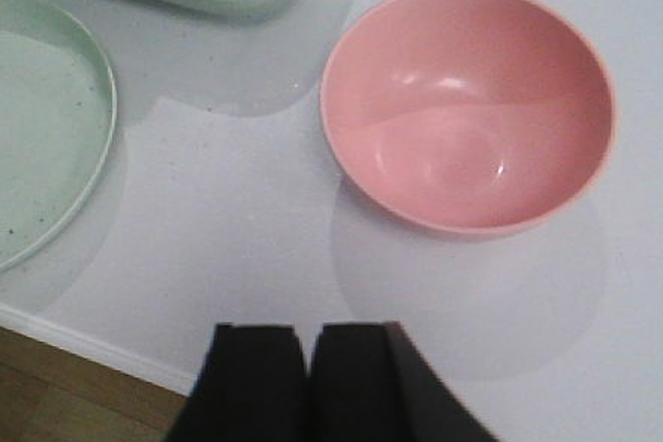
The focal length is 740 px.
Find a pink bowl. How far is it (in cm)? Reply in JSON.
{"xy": [470, 104], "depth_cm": 39.2}
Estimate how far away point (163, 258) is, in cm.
37.7
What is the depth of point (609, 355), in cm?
34.9
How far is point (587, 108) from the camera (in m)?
0.35
